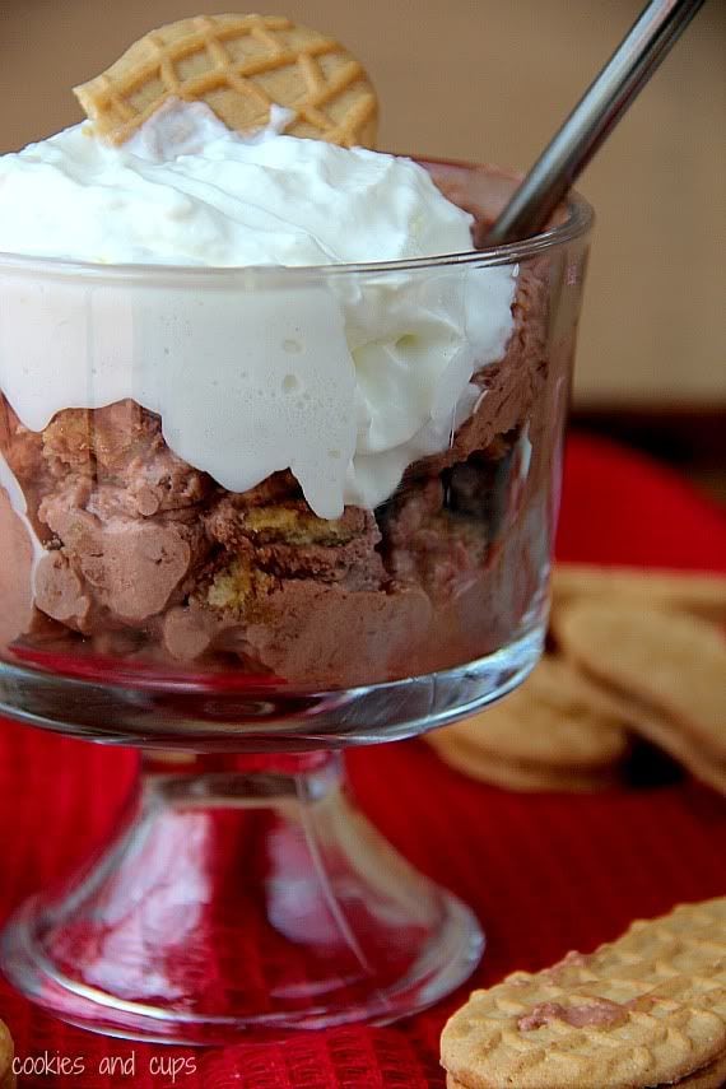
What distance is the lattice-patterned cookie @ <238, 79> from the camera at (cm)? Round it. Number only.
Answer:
37
